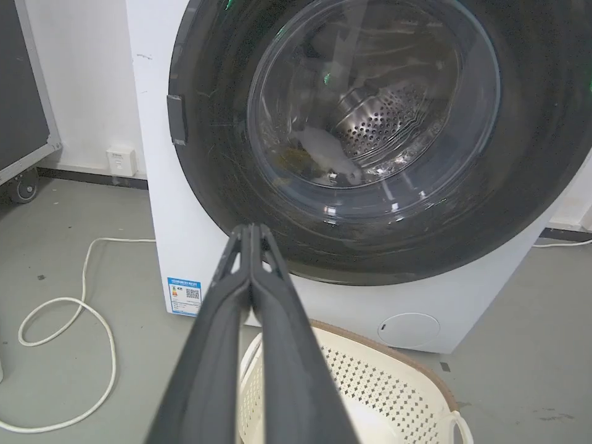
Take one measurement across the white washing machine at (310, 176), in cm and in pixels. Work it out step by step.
Physical span ≈ 55.2 cm
Edge pixels: (148, 176), (573, 176)
Apparent span = 573 − 148 = 425 px
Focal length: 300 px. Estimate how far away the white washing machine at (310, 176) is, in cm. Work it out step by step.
Distance = focal length × physical span ÷ apparent span = 300 × 55.2 ÷ 425 = 39.0 cm
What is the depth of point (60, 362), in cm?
58.8
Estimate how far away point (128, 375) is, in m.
0.575
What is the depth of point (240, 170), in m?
0.434
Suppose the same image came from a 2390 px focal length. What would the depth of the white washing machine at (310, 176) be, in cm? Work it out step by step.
Distance = focal length × physical span ÷ apparent span = 2390 × 55.2 ÷ 425 = 310.4 cm
